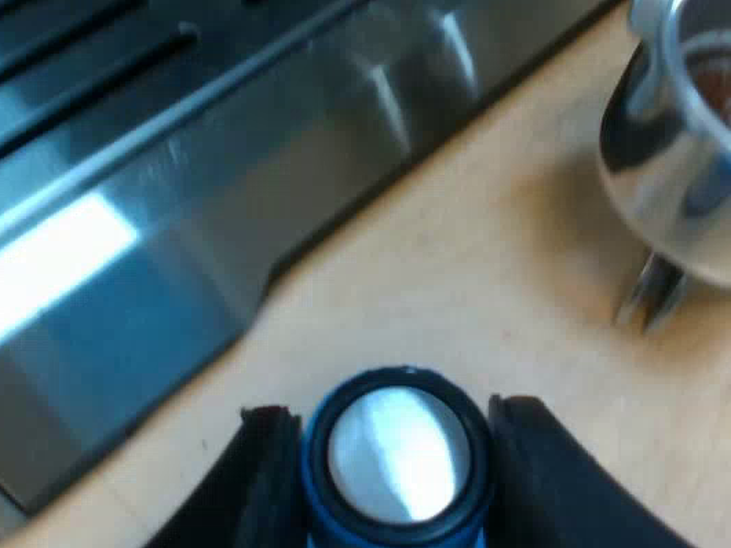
When the blue tamper at pixel (395, 463) and the espresso machine at pixel (123, 208) are compared by distance to the camera, the closer is the blue tamper.
Of the spot at pixel (310, 523) and the spot at pixel (662, 409), the camera is closer to the spot at pixel (310, 523).
The estimated depth of the spot at pixel (439, 91) from the camera is 18.9 centimeters.
The segment joining the spot at pixel (112, 533) and the spot at pixel (661, 506) has a length of 11.4 centimeters.
Of the spot at pixel (112, 533) and the spot at pixel (354, 450), the one in front from the camera's view is the spot at pixel (354, 450).
Looking through the camera, the spot at pixel (661, 506) is about 17.6 centimeters away.
The depth of the spot at pixel (274, 8) is 17.1 centimeters.
